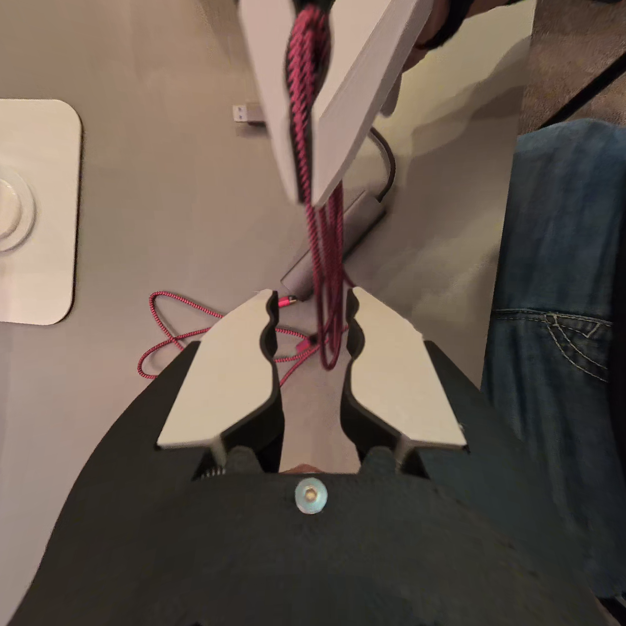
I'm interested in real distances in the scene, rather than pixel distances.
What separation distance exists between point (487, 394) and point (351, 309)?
0.760ft

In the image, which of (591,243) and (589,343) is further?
(591,243)

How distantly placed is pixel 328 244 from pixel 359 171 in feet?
0.546

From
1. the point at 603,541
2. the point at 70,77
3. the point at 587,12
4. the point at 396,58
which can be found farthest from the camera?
the point at 587,12

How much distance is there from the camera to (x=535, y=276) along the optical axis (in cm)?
26.1

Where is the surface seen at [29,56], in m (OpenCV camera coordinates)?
(-0.290, -0.262, 0.269)

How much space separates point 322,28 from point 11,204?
35.6cm

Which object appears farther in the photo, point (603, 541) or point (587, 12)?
point (587, 12)

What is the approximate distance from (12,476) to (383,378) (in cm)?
42.3

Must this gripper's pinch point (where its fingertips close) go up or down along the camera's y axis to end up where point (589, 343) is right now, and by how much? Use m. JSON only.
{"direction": "down", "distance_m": 0.036}

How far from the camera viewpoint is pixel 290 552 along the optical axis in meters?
0.042

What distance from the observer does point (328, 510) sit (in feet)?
0.154

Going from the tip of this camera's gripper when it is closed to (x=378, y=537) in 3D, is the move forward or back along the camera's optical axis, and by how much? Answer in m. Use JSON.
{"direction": "back", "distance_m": 0.099}

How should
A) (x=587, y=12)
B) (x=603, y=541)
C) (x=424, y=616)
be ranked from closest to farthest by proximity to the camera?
1. (x=424, y=616)
2. (x=603, y=541)
3. (x=587, y=12)

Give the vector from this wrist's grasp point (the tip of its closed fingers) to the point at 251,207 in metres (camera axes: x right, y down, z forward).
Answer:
(-0.059, -0.091, 0.110)

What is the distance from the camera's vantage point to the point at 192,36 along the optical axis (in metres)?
0.254

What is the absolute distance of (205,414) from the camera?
0.068m

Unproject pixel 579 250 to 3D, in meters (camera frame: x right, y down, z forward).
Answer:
(0.250, -0.059, 0.246)

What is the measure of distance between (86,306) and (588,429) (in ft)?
1.555

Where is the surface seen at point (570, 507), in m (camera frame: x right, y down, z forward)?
(0.214, 0.162, 0.219)

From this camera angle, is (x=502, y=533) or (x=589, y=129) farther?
(x=589, y=129)

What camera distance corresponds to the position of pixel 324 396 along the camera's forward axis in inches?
9.82

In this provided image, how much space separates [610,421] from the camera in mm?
212

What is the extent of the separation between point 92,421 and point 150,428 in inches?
11.41

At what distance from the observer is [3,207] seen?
0.262m

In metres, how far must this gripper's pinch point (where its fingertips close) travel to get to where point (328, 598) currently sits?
0.117

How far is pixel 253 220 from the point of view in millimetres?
253
